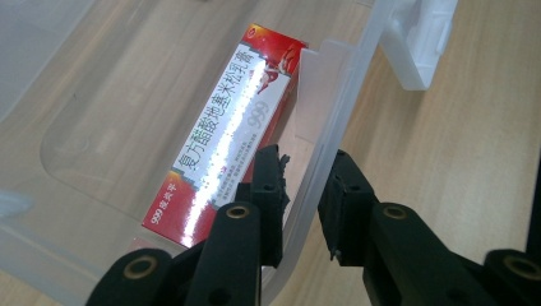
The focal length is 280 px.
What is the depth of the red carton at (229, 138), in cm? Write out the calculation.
Real size ≈ 14.9 cm
Endpoints: (174, 240), (285, 36)
Size in the image = √((285 - 174)² + (240 - 36)²) = 232 px
Depth = focal length · real size / size in the image = 280 · 14.9 / 232 = 18.0 cm
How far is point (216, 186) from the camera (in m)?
0.168
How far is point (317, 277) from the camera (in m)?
0.168
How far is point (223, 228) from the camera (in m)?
0.067
